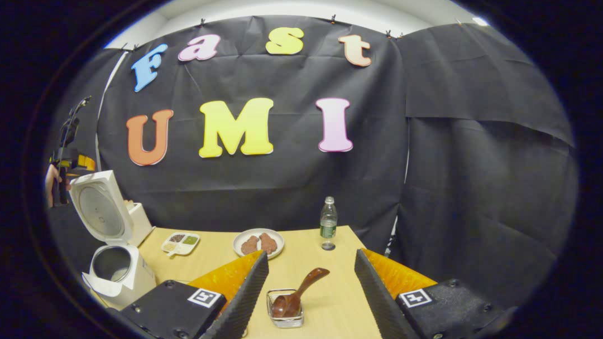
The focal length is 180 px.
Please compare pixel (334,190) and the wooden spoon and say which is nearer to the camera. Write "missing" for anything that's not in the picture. wooden spoon
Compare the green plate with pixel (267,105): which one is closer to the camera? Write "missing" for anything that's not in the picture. missing
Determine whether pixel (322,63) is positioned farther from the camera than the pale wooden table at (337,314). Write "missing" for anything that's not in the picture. Yes
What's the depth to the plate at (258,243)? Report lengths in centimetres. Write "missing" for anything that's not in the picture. 63.9
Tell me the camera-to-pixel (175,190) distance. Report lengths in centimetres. 73.0
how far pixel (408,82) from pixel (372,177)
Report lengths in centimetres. 73.3
